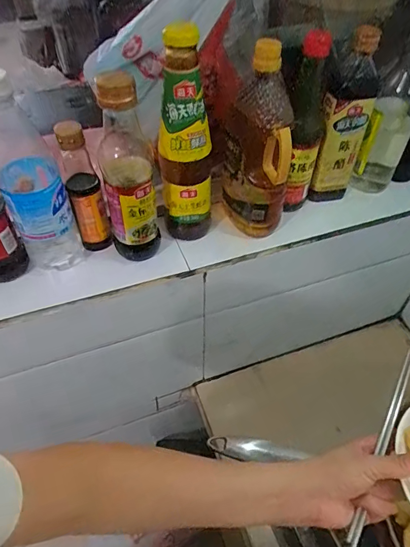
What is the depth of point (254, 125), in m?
0.483
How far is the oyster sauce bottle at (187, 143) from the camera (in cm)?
50.5
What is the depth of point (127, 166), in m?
0.453
